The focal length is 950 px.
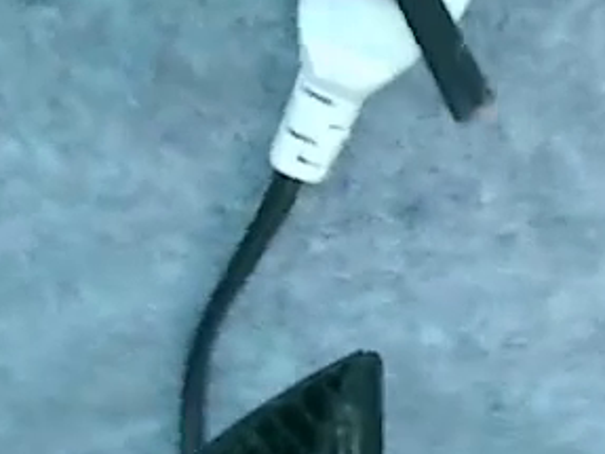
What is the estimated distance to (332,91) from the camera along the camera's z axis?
5.59 inches

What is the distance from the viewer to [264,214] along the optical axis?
16.2 cm

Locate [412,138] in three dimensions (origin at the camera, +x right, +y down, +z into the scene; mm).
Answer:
(18, -15, 156)

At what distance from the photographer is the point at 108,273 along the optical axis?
6.84 inches

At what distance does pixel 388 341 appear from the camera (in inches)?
6.99

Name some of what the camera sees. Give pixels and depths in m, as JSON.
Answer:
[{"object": "white two-prong plug", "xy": [357, 24], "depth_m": 0.136}]

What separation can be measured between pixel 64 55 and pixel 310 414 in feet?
0.239

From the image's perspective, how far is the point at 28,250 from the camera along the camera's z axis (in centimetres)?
17.3

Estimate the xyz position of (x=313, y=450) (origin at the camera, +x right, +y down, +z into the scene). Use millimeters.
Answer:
(1, 25, 109)

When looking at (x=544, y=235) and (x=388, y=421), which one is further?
(x=388, y=421)

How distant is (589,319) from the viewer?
0.563 ft

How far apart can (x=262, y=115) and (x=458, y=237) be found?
1.58 inches

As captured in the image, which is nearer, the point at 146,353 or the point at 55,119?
the point at 55,119

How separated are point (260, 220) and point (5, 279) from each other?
0.154 ft

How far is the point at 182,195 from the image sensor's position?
6.48 inches

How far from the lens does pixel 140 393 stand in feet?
0.614
